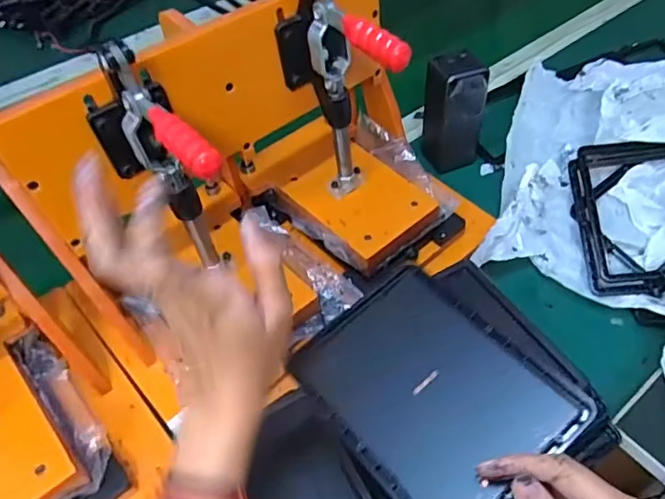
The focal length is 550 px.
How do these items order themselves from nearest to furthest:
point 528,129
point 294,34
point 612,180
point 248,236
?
point 248,236 → point 294,34 → point 612,180 → point 528,129

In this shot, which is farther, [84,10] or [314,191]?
[84,10]

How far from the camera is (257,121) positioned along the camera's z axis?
50.3 cm

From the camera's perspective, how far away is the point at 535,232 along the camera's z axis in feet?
1.882

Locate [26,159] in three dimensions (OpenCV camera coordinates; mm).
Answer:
(-198, -58, 392)

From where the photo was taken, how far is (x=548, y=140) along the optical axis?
0.648m

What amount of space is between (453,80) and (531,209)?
0.160 meters

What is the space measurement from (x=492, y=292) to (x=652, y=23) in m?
0.642

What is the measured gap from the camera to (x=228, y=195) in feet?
1.950

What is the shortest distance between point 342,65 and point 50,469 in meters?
0.386

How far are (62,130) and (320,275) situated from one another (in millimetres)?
234

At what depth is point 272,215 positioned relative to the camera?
1.972 feet

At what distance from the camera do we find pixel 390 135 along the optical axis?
0.606 metres

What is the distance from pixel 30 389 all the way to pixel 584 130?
2.051 ft

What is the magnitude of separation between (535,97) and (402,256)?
0.298 metres

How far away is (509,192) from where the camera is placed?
60.7cm

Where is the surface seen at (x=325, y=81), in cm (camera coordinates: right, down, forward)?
(-0.4, -14.3, 48.0)

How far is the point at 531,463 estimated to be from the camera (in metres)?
0.269

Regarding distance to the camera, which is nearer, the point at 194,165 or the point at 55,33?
the point at 194,165

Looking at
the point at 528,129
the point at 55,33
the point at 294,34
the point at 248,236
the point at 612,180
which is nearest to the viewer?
the point at 248,236

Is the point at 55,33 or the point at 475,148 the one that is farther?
the point at 55,33

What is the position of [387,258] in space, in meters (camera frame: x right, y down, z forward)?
(0.056, 0.009, 0.539)

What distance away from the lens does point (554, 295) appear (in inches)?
21.15
